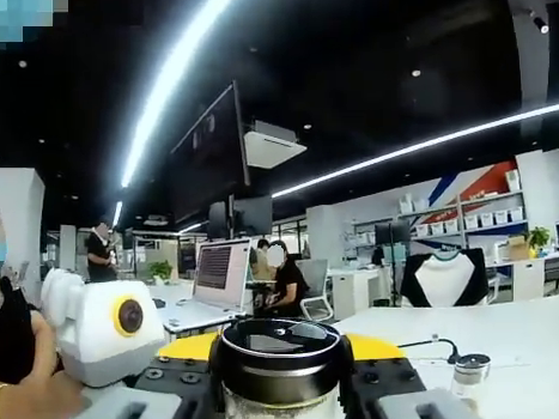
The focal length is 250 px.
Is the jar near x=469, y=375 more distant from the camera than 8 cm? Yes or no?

yes

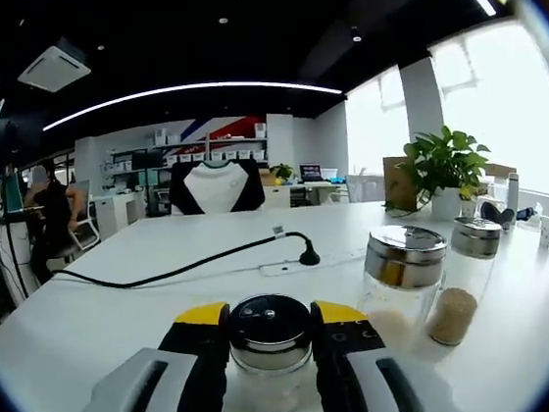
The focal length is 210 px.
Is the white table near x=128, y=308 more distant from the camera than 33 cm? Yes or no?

no

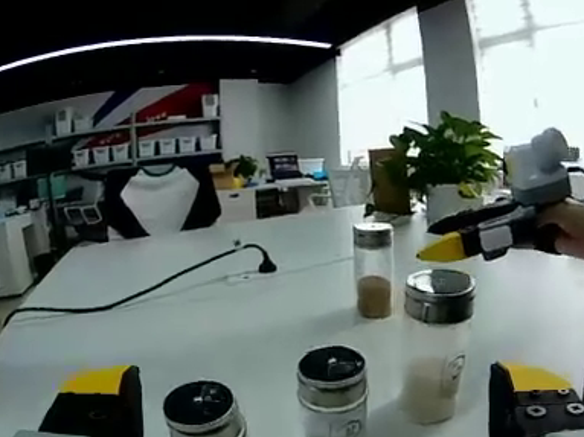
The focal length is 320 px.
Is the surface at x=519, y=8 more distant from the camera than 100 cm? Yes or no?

yes

